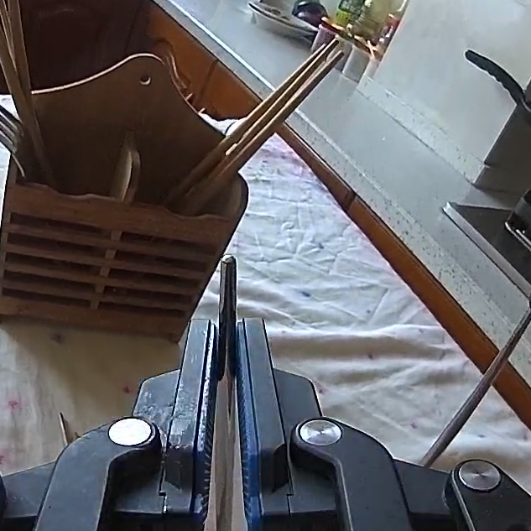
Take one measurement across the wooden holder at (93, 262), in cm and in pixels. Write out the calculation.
Real span: about 19.0 cm
Edges: (112, 331), (139, 55)
Span in the image = sqrt((139 - 112)^2 + (331 - 55)^2) = 277 px
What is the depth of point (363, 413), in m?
0.382
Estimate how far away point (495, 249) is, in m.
0.599
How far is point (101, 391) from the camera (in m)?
0.317
